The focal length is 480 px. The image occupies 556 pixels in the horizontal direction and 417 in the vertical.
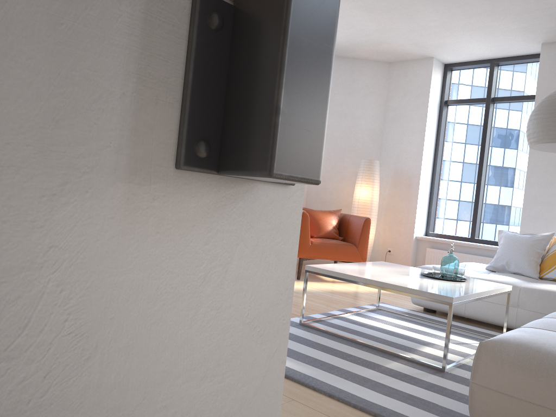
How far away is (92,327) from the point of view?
284 millimetres

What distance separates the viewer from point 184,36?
1.03 feet

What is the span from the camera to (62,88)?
0.85 feet

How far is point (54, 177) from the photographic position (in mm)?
260

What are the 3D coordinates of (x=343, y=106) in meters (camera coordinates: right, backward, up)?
(0.93, -6.84, 1.45)

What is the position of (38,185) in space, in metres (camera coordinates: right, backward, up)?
(-0.13, -0.25, 0.01)

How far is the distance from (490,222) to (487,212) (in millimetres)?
145

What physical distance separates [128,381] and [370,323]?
11.9 ft

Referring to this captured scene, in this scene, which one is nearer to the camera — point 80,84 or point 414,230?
point 80,84

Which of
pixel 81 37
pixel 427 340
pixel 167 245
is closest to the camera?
pixel 81 37

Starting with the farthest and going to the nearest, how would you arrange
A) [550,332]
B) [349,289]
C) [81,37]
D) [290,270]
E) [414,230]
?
[414,230] > [349,289] > [550,332] > [290,270] > [81,37]

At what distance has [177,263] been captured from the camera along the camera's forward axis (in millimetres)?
326

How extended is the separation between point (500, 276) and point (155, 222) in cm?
438

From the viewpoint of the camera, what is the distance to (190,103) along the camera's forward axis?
0.32m

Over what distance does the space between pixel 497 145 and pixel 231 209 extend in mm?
6620

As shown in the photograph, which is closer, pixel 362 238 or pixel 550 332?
pixel 550 332

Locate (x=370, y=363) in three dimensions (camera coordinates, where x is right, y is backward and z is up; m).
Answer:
(0.53, -2.77, -0.89)

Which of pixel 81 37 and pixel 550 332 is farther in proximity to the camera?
pixel 550 332

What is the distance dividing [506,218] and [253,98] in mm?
6517

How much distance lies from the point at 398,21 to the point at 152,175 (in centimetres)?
564

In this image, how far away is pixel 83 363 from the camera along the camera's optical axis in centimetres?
28

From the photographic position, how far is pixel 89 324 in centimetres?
28

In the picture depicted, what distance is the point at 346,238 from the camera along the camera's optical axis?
5.96 metres
